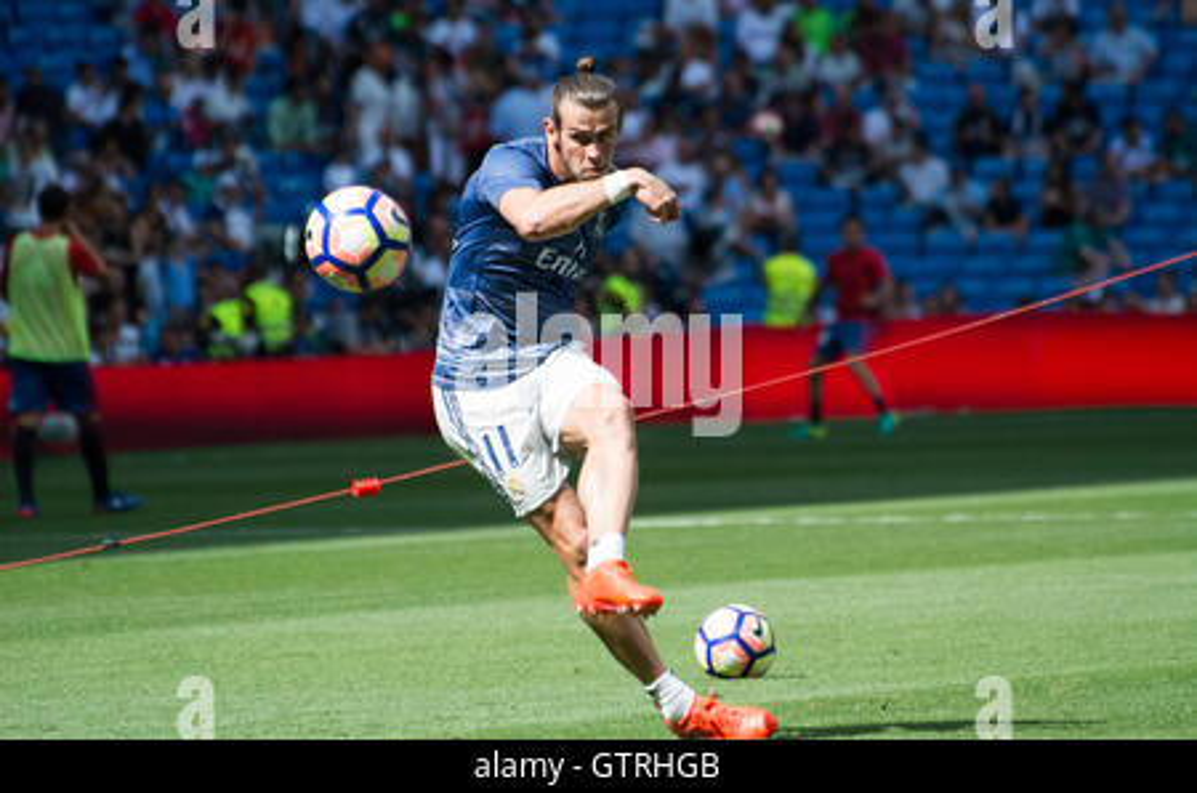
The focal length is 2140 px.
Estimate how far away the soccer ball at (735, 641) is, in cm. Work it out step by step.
Opposite edges: (693, 641), (776, 641)
Real size: about 32.3 cm
Size in pixels = 776 - 693 = 83 px
Depth = focal length * real size / size in pixels = 2140 * 32.3 / 83 = 832.8 cm
